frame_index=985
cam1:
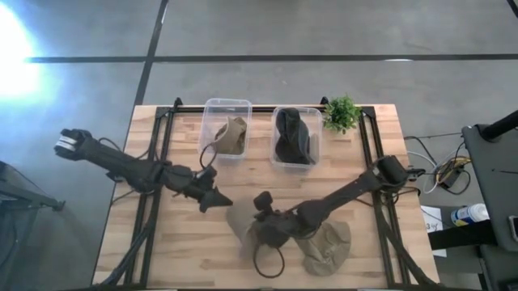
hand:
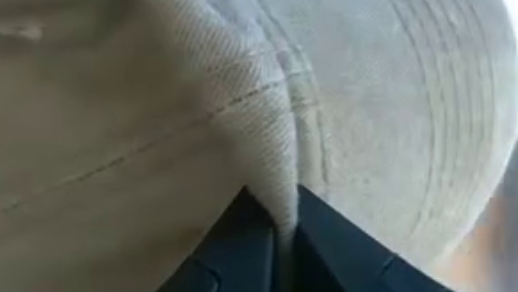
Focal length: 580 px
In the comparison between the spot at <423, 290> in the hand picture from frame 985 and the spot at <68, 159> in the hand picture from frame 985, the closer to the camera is the spot at <423, 290> in the hand picture from frame 985.
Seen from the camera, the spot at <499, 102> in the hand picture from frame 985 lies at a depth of 6.1 inches.
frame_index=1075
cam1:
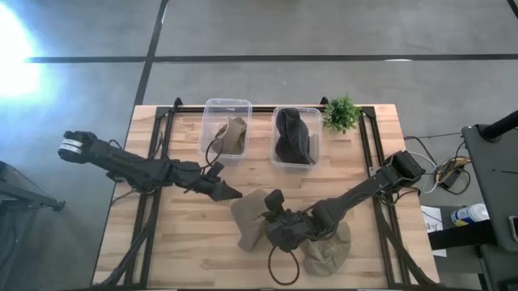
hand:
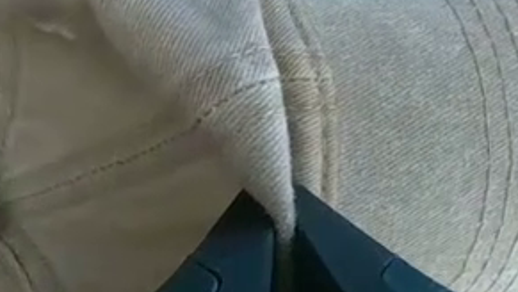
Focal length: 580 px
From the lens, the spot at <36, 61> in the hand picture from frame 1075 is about 4.9 inches away.
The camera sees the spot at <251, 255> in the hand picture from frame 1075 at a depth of 3.0 inches.
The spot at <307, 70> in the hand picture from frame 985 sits 4.7 inches from the camera.
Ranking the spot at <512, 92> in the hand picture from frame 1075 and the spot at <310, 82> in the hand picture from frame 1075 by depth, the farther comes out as the spot at <512, 92> in the hand picture from frame 1075.
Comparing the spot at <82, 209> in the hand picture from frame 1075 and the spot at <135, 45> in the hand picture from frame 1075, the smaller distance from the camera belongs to the spot at <135, 45> in the hand picture from frame 1075.
